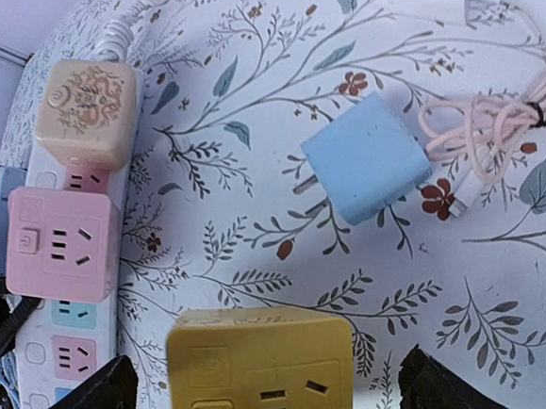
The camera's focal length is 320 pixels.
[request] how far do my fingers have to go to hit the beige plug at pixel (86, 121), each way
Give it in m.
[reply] left 0.097 m, then up 0.067 m, then forward 0.095 m
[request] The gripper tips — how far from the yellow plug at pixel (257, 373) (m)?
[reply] 0.010 m
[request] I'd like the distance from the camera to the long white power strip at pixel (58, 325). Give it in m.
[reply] 0.185 m
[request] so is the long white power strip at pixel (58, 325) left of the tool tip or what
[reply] yep
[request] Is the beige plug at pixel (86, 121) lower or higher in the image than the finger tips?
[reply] higher
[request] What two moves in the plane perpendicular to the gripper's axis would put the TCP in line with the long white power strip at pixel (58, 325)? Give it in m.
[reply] left 0.146 m, then down 0.064 m
